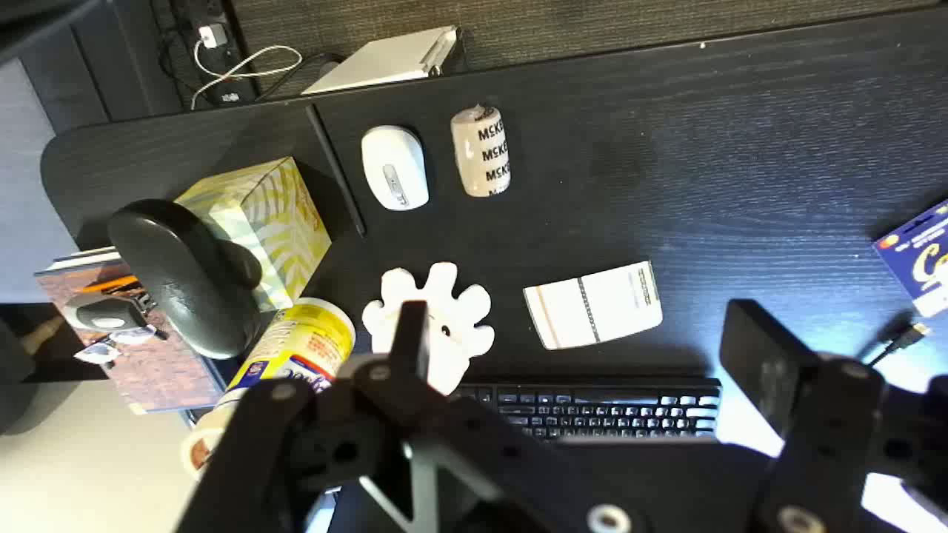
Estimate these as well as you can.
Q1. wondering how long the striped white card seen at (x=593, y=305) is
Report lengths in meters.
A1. 0.153 m

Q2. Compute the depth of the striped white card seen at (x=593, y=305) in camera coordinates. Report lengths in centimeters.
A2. 65.4 cm

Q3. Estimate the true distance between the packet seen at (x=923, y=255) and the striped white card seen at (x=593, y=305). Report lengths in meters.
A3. 0.355 m

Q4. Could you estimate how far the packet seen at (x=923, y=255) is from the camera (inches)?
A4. 23.3 in

